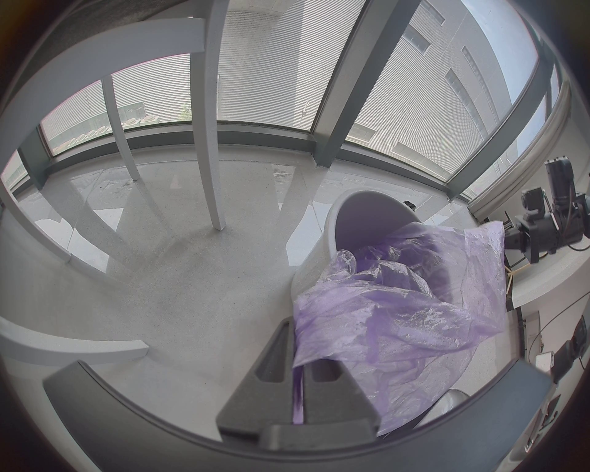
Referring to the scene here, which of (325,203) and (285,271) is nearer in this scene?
(285,271)

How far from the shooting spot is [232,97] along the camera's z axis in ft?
1.450

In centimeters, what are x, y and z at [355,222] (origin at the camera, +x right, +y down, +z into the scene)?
(10.6, -2.6, 26.4)

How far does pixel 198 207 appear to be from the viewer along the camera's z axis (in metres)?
0.384

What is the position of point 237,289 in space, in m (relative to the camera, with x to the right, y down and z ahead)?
(-0.121, 0.113, 0.320)

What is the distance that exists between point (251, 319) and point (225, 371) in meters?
0.120

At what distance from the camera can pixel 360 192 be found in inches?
8.42

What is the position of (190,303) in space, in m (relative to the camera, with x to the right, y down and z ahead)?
(-0.212, 0.137, 0.277)

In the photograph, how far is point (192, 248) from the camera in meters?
0.331

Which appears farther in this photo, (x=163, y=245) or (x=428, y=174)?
(x=428, y=174)

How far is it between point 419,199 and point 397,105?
1.825 ft

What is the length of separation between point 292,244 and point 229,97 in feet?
1.901

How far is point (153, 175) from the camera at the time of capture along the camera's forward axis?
0.387 metres

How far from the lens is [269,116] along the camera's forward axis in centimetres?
54.4

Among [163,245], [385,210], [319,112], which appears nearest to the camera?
[385,210]

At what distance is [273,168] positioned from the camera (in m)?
0.537

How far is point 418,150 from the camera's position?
77.9cm

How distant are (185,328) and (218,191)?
27.7 centimetres

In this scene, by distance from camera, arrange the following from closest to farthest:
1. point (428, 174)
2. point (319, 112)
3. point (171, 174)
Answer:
point (171, 174), point (319, 112), point (428, 174)

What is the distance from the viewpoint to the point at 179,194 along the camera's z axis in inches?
15.17

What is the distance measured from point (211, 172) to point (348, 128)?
501 mm

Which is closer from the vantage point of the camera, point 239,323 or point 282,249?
point 239,323

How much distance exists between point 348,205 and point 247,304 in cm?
27.2
